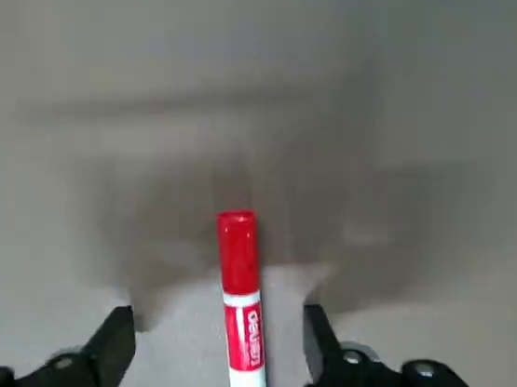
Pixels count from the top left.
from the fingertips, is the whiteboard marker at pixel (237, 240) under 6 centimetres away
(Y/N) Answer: Y.
